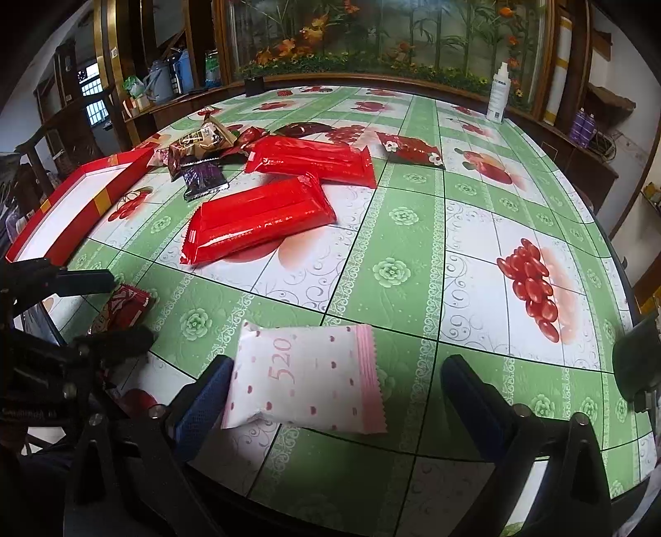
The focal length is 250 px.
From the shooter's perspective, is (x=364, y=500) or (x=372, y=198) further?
(x=372, y=198)

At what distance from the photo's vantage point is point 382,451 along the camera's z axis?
9.8cm

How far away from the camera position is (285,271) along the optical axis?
0.539 feet

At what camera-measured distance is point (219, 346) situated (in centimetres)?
13.2

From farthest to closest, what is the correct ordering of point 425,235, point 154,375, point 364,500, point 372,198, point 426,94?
point 426,94, point 372,198, point 425,235, point 154,375, point 364,500

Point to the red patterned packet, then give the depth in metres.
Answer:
(124,306), 0.138 metres

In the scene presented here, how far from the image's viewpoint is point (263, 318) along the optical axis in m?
0.143

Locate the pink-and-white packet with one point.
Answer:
(306, 380)

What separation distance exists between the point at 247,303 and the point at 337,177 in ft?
0.466

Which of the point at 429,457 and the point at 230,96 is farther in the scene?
the point at 230,96

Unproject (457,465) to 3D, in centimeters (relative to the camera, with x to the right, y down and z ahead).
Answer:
(5.9, 8.8, 9.0)

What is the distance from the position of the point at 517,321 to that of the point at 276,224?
18.1 centimetres

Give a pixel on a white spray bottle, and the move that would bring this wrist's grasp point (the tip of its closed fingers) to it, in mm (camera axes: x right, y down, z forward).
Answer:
(498, 97), offset (377, -473, 252)

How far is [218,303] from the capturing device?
0.490 ft

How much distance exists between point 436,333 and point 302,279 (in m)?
0.088

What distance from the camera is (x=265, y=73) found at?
1.041 m

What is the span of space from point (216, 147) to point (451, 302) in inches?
11.75

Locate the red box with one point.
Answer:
[62,219]

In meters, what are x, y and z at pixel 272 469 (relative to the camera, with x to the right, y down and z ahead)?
(-0.030, 0.086, 0.092)

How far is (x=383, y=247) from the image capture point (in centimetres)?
17.7

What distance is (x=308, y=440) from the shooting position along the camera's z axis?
10.2 cm
